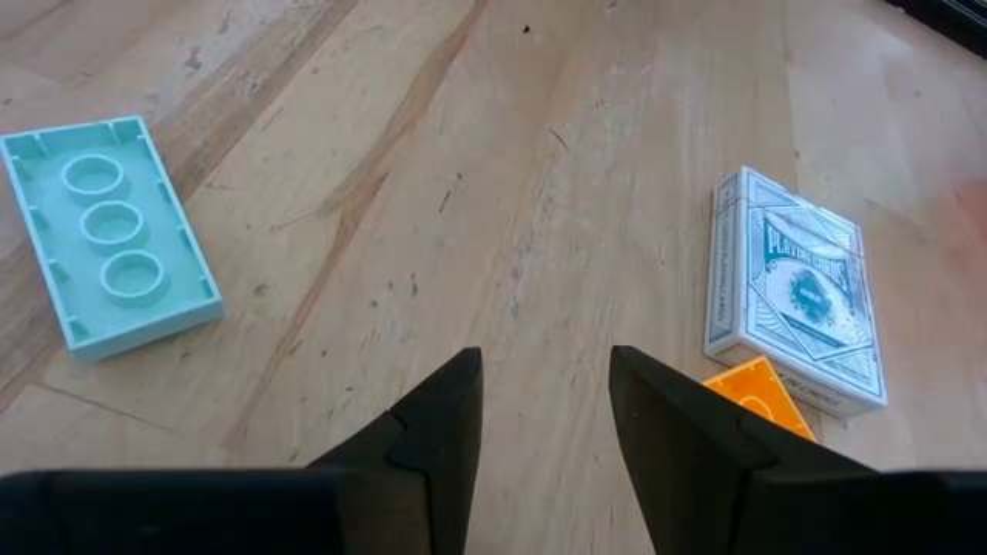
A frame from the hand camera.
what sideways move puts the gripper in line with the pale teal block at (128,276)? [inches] Left by 4.0 in.
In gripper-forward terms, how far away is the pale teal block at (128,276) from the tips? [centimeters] 1.9 cm.
